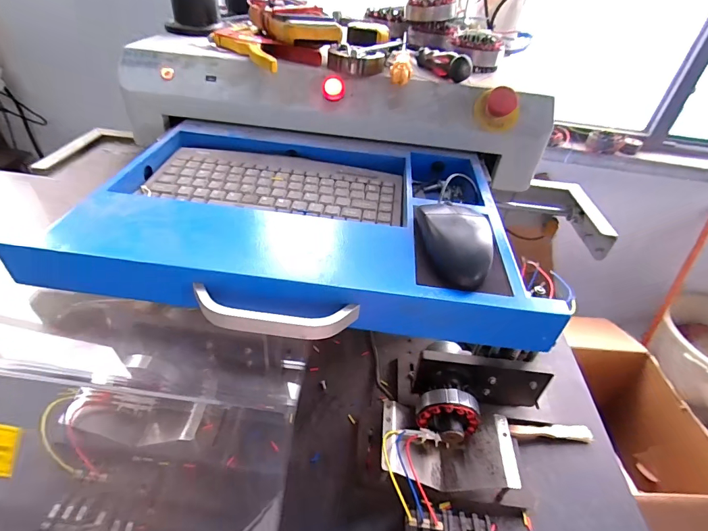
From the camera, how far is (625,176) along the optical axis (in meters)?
1.39

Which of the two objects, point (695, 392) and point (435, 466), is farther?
point (695, 392)

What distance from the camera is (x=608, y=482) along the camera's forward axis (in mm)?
567

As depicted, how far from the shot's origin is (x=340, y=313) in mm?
310

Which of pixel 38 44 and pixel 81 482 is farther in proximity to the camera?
pixel 38 44

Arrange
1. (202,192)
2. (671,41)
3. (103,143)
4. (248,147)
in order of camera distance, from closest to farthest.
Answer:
(202,192), (248,147), (103,143), (671,41)

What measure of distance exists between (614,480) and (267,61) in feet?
2.52

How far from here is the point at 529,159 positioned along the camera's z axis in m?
0.54

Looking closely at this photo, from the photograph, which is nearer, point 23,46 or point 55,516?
point 55,516

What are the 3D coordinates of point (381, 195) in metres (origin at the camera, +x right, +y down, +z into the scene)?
(0.033, -0.084, 0.461)

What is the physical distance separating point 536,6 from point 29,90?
6.633ft

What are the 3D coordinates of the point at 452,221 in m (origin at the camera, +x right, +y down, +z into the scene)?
(0.088, -0.039, 0.339)

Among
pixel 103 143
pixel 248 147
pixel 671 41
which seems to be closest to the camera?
pixel 248 147

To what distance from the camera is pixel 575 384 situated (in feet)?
2.25

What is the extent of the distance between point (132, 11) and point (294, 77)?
1291 mm

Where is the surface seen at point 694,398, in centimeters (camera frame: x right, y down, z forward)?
(107.6, 42.2, 121.1)

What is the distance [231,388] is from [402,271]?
37.7 cm

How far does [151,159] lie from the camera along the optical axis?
46.0 centimetres

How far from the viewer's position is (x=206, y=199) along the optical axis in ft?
1.42

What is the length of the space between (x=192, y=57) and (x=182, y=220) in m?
0.29

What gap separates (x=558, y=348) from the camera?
2.384 ft

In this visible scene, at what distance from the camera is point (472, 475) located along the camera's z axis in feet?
1.69

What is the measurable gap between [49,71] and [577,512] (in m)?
1.99
